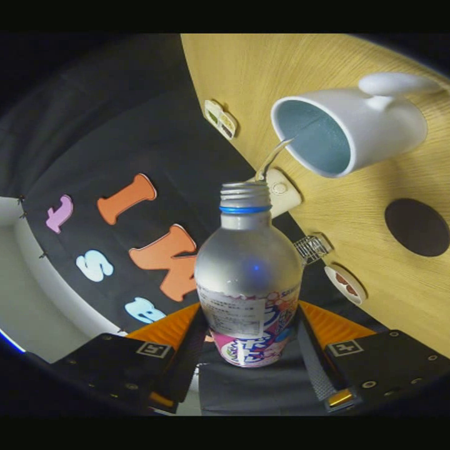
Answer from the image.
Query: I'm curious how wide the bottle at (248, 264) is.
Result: ~5.6 centimeters
